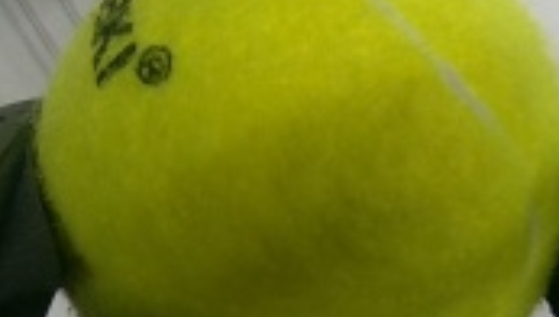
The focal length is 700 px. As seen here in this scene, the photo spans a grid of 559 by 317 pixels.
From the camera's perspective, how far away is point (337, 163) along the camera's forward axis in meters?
0.070

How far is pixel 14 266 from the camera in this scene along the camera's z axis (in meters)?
0.082

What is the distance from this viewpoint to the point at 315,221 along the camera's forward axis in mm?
72

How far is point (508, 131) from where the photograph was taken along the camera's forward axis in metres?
0.074

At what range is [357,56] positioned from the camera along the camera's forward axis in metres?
0.070

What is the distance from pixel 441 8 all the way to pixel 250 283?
0.117 feet

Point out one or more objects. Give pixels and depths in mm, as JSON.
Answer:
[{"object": "ball", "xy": [305, 169], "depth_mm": 70}]

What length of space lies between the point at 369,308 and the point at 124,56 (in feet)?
0.127

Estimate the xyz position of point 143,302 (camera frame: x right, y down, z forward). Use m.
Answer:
(-0.016, 0.017, 0.080)

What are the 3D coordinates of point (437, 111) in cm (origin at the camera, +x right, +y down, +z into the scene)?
(1.6, -0.5, 7.1)

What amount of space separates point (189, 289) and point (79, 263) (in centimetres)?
1.6

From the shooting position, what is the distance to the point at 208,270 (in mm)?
75

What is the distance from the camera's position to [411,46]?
0.071m

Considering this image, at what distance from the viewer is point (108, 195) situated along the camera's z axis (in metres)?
0.078
